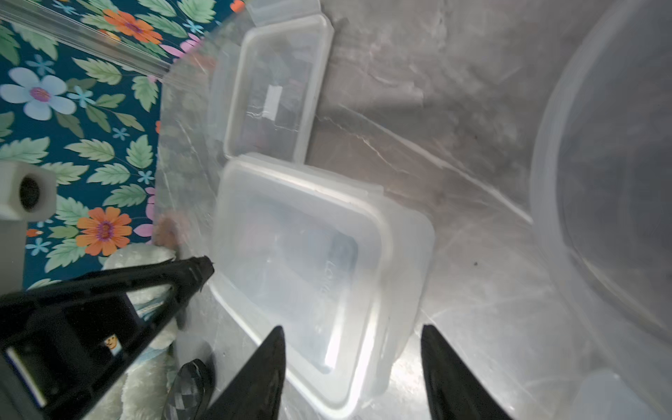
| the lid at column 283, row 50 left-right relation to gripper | left |
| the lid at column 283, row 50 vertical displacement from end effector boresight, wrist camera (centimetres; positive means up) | +11.9 |
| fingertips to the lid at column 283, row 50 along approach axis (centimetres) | 28.1 |
